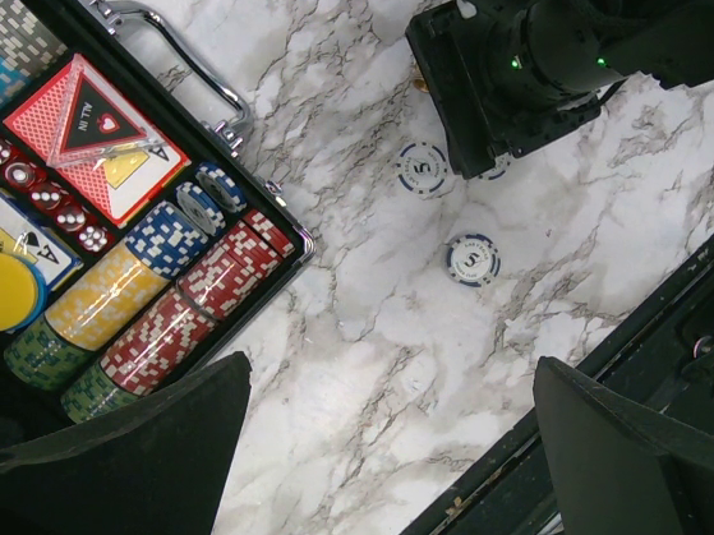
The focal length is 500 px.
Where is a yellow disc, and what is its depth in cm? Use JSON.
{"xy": [18, 284], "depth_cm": 31.1}
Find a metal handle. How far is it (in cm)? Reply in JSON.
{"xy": [234, 130], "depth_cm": 34.1}
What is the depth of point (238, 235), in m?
0.332
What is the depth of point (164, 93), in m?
0.319
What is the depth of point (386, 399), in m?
0.408
